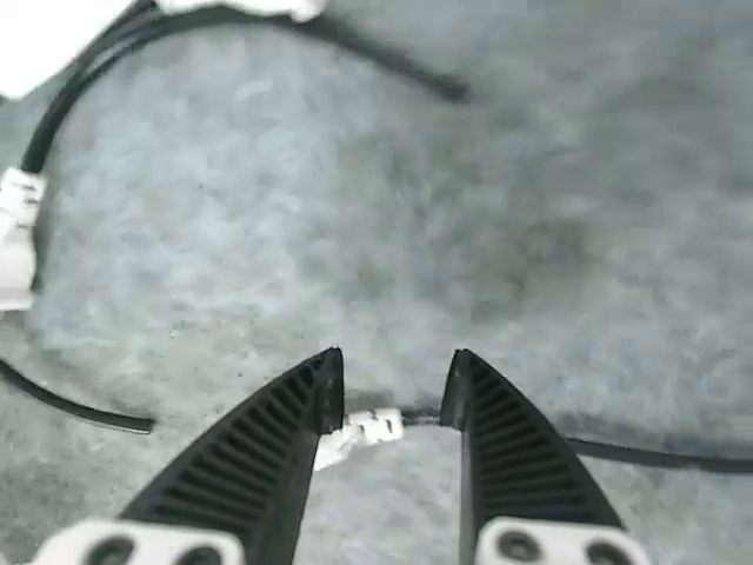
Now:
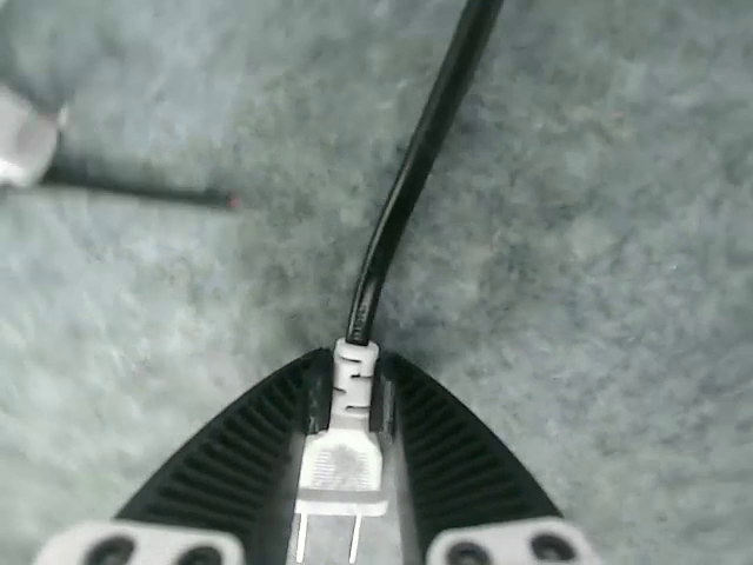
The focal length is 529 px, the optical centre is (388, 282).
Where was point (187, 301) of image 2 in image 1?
[382, 172]
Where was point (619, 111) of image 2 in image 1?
out of view
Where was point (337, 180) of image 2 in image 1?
[561, 97]
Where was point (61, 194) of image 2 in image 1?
[312, 42]
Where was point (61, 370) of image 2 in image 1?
[236, 205]
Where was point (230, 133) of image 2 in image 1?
[485, 30]
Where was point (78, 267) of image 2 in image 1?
[296, 113]
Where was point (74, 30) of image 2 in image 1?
out of view
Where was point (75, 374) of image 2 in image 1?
[248, 213]
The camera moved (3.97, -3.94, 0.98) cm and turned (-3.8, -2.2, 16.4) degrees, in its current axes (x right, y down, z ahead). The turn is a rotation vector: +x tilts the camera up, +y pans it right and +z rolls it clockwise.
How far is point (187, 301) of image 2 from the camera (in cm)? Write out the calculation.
Same point in image 1: (382, 172)
Lens distortion: small
With the camera's turn undone = (382, 172) rotated by (3.8, 2.2, -16.4) degrees = (366, 139)
Parallax in x = 366 - 187 = 179 px
Pixels from centre = 366 - 388 = -22 px
Depth = (focal length · move right - pixels from centre · move ahead) / parallax = (529 · 3.97 - (-22) · 0.98) / 179 = (2100.13 - (-21.56)) / 179 = 2121.69 / 179 = 11.9 cm
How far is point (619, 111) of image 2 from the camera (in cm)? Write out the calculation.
Same point in image 1: out of view, so can't triangulate
Estimated depth ≈ 9.8 cm
